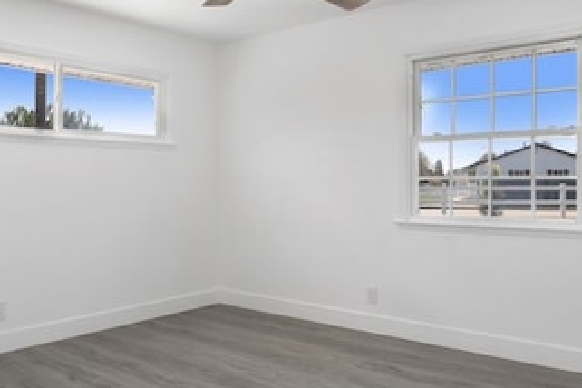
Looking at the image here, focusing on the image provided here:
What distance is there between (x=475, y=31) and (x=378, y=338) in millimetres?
2459

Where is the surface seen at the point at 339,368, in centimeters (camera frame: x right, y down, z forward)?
(33, 116, 374)

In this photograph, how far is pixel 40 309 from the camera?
14.5ft

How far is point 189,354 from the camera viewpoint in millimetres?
4090

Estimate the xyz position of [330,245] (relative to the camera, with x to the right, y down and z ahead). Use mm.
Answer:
(356, 447, 4888)

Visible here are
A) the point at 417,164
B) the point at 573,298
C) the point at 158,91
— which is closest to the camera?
the point at 573,298

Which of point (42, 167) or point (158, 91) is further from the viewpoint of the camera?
point (158, 91)

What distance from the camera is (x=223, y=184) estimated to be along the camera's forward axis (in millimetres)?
5752

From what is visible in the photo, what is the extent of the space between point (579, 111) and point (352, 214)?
1924mm

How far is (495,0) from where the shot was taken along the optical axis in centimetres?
389

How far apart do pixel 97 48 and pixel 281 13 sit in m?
1.59

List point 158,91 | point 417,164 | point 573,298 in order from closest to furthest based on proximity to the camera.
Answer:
point 573,298 < point 417,164 < point 158,91

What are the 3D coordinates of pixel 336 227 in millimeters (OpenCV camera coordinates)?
(401, 287, 4854)

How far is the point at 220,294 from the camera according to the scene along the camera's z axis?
574 cm

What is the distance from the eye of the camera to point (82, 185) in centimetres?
468

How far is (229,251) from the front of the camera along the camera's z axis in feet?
18.7

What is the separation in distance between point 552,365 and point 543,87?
187cm

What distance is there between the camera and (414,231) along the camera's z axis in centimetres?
435

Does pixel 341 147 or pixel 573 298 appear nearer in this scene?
pixel 573 298

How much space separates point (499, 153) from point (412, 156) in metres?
0.69

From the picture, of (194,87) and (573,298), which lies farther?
(194,87)

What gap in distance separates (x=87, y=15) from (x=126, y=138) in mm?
1071

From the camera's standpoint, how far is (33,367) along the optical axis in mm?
3848
